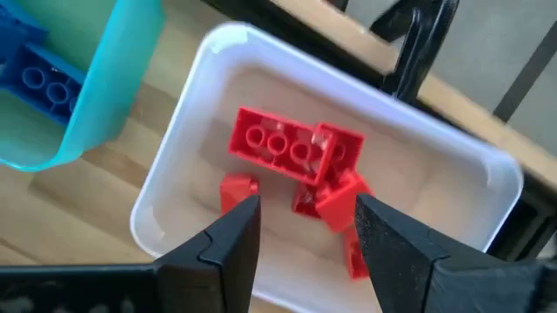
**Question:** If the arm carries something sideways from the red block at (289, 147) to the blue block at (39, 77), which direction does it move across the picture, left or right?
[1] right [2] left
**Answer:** 2

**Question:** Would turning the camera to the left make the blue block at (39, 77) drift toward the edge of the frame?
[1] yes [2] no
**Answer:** 2

